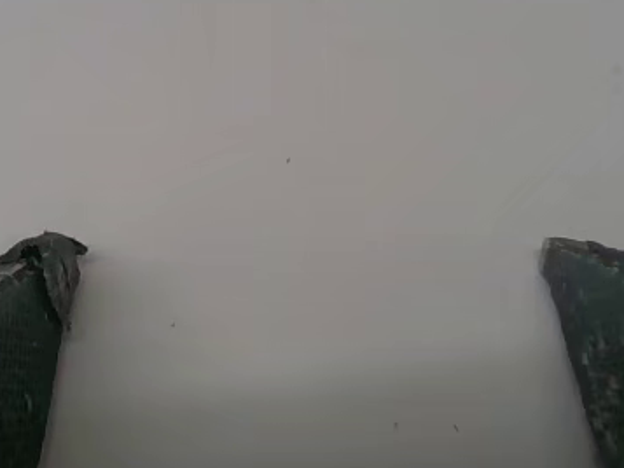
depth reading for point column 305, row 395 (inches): 3.8
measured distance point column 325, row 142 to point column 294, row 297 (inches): 1.1
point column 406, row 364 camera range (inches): 3.9
